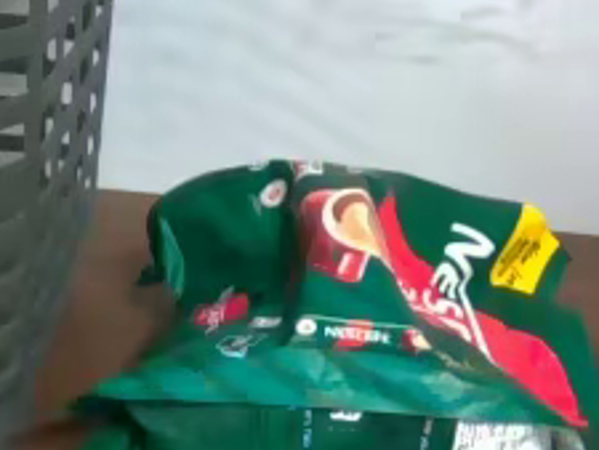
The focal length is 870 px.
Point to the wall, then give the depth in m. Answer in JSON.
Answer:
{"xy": [504, 54], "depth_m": 0.583}

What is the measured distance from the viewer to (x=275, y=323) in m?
0.326

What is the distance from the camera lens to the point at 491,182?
0.623 meters

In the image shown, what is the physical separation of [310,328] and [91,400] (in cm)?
8.5

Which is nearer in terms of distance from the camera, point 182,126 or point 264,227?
point 264,227

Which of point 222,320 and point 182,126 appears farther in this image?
point 182,126

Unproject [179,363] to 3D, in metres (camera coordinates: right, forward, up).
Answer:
(-0.044, 0.315, -0.051)

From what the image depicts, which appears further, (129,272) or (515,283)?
(129,272)

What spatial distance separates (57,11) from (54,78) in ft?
0.084

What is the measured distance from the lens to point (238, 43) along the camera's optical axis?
1.915ft

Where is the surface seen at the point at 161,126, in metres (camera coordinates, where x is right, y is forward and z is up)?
(-0.097, 0.610, 0.068)

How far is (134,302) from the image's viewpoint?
0.484m

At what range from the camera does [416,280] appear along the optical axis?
0.400 metres

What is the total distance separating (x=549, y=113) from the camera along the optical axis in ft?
1.968

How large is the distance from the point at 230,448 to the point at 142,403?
3.6 centimetres

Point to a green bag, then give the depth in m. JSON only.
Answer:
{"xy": [358, 358], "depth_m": 0.305}

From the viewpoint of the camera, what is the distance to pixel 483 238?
0.436 metres

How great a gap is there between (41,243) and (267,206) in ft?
0.401

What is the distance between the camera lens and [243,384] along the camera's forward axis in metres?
0.303
